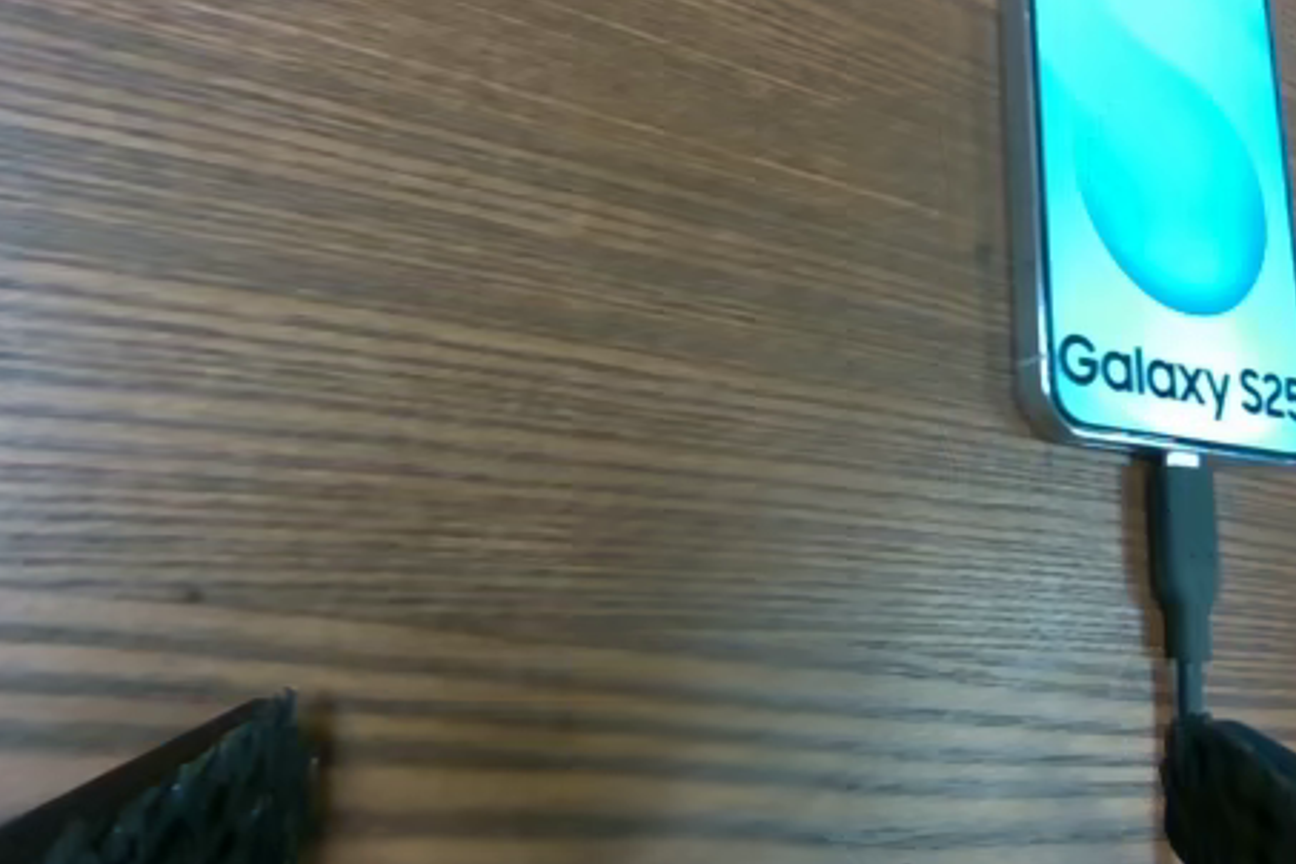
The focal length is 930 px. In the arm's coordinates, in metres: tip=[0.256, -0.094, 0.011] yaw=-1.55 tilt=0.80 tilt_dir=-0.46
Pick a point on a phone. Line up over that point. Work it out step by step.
Phone: at (1165, 359)
Going straight down, the gripper lands at: (658, 741)
Gap right in the image ≈ 0.089 m
Gap up in the image ≈ 0.063 m
Image right, in the arm's axes = (cos(yaw), sin(yaw)) = (cos(-1.55), sin(-1.55)) = (0.021, -1.000)
Image up, in the arm's axes = (-sin(yaw), cos(yaw)) = (1.000, 0.021)
Move = gap right × image right + gap up × image up = 0.089 × (0.021, -1.000) + 0.063 × (1.000, 0.021) = (0.065, -0.088) m
Goal = tip + move = (0.256, -0.094) + (0.065, -0.088) = (0.321, -0.182) m
Distance to move = √(0.065² + (-0.088)²) = 0.109 m
Lined up before moving (within 0.02 m)? 0.109 ≥ 0.02, so no
